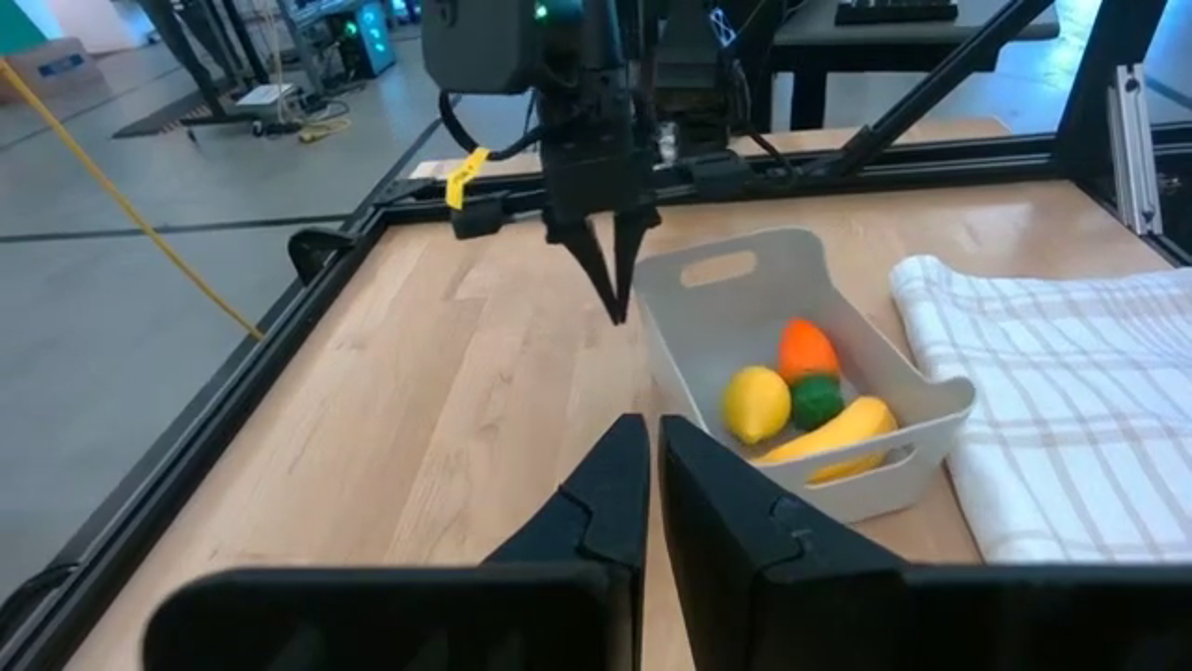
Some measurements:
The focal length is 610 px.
is the lemon near (755, 399) thinner than 20 mm across
No.
So how far is the lemon near (755, 399) from the carrot near (805, 349)?
Approx. 55 mm.
How much distance separates the camera from the carrot near (805, 349)?
Approx. 389 mm.
